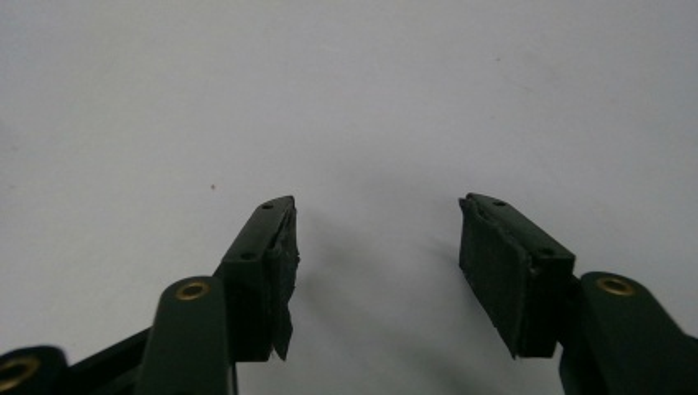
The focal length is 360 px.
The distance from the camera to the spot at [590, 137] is 0.137 m.
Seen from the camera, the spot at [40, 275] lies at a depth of 0.118 m.
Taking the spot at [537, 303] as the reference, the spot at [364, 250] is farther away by 0.052 m.
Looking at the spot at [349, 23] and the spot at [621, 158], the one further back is the spot at [349, 23].
